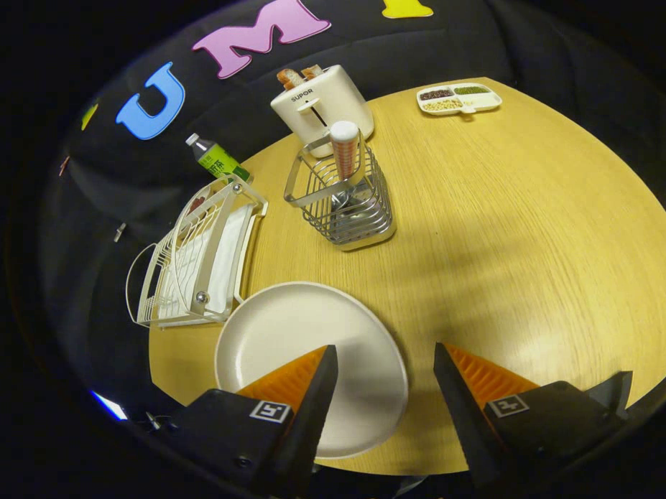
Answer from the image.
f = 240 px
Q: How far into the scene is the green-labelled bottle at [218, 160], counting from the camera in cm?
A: About 45.0 cm.
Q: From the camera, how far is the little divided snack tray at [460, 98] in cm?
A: The little divided snack tray at [460, 98] sits about 29.2 cm away.
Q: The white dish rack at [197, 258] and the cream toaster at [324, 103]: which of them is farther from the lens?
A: The white dish rack is further away.
